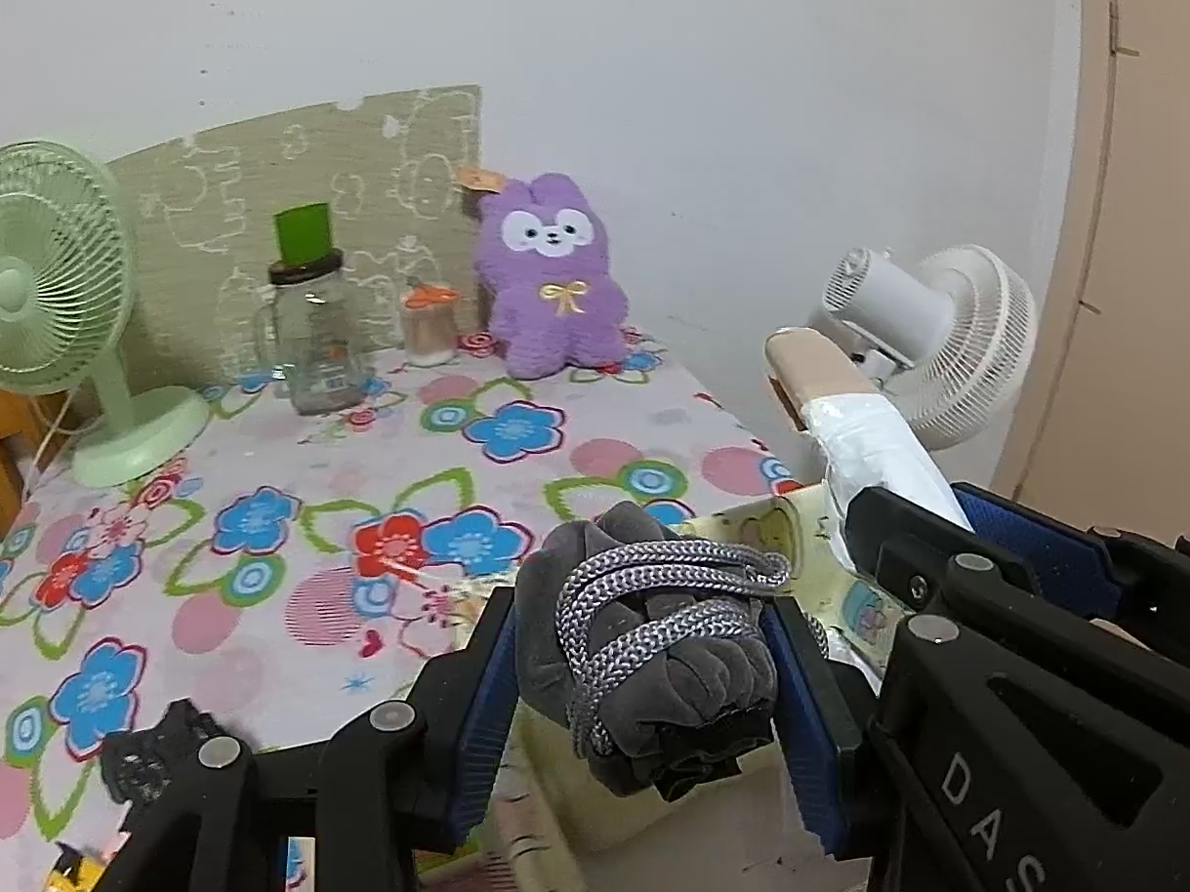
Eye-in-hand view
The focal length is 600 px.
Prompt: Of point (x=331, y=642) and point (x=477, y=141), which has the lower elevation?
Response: point (x=331, y=642)

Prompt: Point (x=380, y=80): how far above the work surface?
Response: 11.8 inches

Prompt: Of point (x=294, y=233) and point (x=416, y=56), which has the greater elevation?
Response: point (x=416, y=56)

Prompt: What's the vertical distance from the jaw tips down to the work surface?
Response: 5.9 inches

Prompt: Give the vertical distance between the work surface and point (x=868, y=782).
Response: 7.0 inches

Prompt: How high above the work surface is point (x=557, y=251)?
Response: 4.3 inches

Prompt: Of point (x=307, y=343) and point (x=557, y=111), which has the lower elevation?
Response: point (x=307, y=343)

